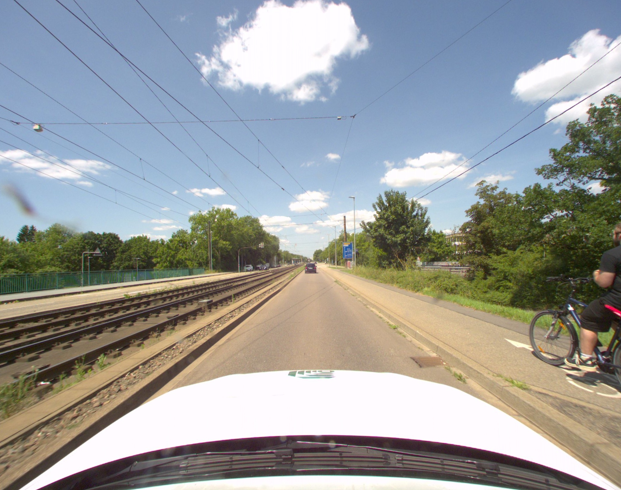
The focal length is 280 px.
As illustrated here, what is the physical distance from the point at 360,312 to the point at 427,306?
1946 mm

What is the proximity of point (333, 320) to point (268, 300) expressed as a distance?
513cm

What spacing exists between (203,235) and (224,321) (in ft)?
196

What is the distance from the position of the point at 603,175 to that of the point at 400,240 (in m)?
9.25

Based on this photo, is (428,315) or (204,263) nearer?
(428,315)

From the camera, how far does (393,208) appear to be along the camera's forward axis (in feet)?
61.0

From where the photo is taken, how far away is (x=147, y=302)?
38.2 ft

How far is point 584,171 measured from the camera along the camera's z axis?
12021mm

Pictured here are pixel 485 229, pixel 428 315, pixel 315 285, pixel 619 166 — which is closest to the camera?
pixel 428 315

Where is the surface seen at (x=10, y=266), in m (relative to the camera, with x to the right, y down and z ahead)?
(-42.03, 3.04, 39.18)

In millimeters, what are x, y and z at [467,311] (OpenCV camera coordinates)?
(4037, 1700, 7287)

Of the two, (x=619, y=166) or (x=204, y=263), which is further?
(x=204, y=263)

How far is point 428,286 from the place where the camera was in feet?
36.7

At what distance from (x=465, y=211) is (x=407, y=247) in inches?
474

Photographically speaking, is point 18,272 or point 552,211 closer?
point 552,211

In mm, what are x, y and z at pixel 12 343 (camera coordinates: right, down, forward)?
(-6379, 2075, 5871)

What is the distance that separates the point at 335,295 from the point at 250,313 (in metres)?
5.80

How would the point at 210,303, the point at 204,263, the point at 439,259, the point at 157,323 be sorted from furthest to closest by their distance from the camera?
the point at 204,263
the point at 439,259
the point at 210,303
the point at 157,323

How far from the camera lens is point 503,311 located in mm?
6852

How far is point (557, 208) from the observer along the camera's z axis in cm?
1288

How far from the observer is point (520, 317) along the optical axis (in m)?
6.12

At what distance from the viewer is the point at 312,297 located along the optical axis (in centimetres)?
1295

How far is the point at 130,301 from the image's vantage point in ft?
42.2
